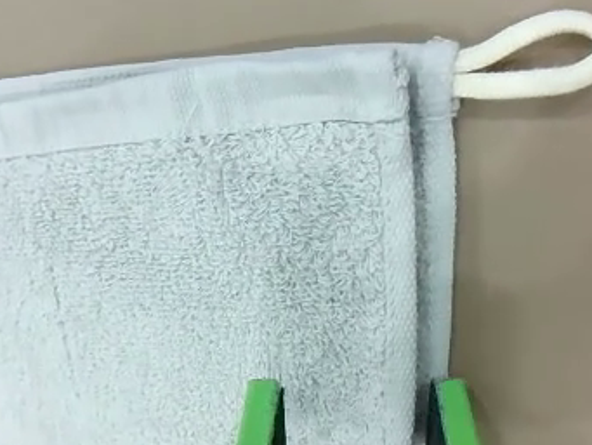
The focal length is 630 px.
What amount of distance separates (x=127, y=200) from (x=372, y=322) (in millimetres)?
79

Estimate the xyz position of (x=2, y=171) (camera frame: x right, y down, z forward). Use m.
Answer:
(-0.100, -0.018, 0.199)

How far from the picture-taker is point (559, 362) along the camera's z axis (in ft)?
0.47

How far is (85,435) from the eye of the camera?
206 mm

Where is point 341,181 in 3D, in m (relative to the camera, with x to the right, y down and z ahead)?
(0.011, -0.010, 0.154)

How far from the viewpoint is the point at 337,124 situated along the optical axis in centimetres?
15.1

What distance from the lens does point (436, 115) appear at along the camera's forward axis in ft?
0.47

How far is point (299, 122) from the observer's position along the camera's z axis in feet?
0.51

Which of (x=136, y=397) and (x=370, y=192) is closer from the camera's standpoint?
(x=370, y=192)

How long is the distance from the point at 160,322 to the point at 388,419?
73mm

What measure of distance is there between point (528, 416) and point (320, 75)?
10.0cm

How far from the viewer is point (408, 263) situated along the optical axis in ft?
0.49

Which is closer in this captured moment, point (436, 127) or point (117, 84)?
point (436, 127)

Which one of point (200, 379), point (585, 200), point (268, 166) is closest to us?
point (585, 200)

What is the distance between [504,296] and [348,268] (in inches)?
1.56

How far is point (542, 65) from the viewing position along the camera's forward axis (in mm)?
134

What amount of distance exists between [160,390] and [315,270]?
0.220 feet

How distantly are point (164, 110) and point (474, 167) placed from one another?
85mm

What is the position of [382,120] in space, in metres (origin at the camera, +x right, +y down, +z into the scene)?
(0.020, -0.024, 0.145)

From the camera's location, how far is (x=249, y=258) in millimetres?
169

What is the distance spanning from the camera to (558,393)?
5.65 inches

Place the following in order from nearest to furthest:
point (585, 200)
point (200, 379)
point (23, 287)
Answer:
point (585, 200)
point (200, 379)
point (23, 287)
